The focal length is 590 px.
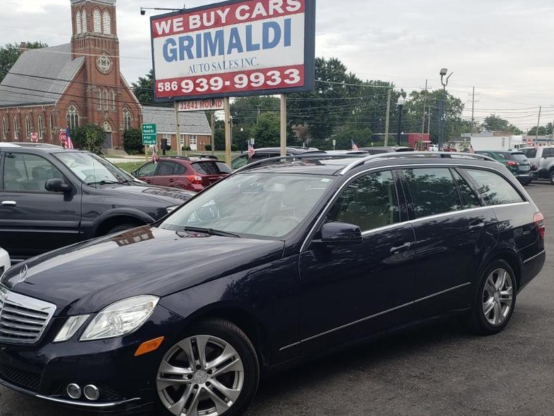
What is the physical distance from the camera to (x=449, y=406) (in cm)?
385

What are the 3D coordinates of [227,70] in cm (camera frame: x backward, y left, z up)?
(-2120, 181, 500)

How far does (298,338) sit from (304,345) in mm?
81

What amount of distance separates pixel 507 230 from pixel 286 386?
2.63 m

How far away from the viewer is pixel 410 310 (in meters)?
4.60

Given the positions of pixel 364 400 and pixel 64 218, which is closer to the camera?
pixel 364 400

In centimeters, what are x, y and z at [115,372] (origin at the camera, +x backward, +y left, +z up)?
(-309, 86, -87)

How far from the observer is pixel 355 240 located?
3.91 metres

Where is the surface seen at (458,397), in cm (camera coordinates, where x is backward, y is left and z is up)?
(-399, -123, -128)

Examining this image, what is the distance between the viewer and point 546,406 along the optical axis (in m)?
3.86

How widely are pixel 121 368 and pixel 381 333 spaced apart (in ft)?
6.89

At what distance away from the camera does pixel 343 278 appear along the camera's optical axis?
4062 millimetres

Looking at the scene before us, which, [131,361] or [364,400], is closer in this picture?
[131,361]

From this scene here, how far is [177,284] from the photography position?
3.34m

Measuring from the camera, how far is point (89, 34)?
242 ft

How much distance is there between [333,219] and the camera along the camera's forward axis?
163 inches

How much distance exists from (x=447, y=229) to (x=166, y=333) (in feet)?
8.71

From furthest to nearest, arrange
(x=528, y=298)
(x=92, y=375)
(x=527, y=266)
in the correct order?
(x=528, y=298) > (x=527, y=266) > (x=92, y=375)

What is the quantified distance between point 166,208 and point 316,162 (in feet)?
9.36

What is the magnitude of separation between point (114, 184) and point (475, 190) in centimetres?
476

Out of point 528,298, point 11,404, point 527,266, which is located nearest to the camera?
point 11,404

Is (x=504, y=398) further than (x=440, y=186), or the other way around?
(x=440, y=186)

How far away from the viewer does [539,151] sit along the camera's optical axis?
99.6 feet
